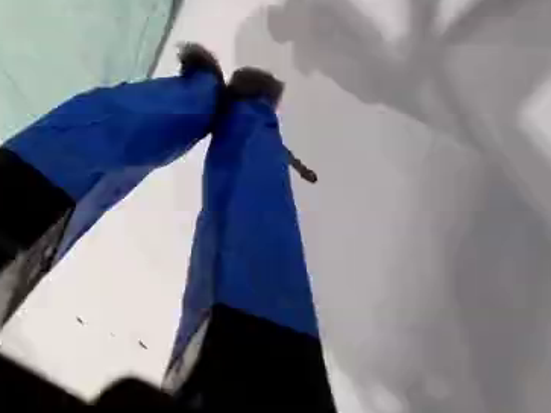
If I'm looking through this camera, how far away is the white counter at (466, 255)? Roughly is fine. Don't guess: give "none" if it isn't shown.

0.15 m

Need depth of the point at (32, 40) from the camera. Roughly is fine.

0.23 m

